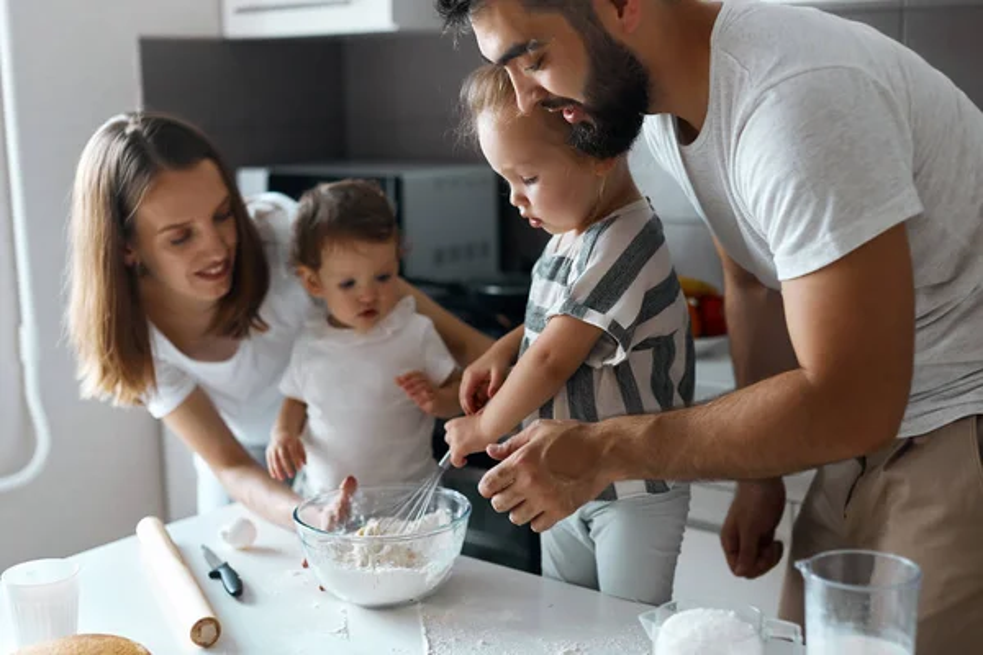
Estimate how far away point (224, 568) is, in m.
1.41
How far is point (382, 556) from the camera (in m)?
1.31
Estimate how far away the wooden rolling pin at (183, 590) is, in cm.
133.9
